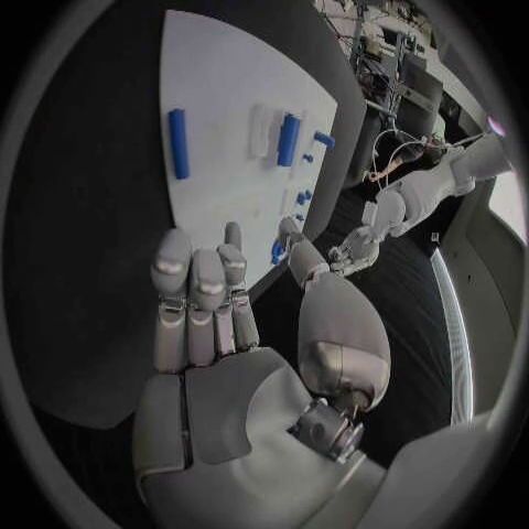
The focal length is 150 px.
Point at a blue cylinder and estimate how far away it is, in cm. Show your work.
Pixel: (289, 135)
Edges: (283, 166), (292, 116)
Size in pixels = sqrt((292 - 283)^2 + (166 - 116)^2) = 51 px
Real size: about 5.7 cm
Distance from the camera = focal length * real size / size in pixels = 150 * 5.7 / 51 = 16.8 cm
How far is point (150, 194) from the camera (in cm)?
10.9
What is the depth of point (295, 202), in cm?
32.7
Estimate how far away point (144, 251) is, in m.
0.13
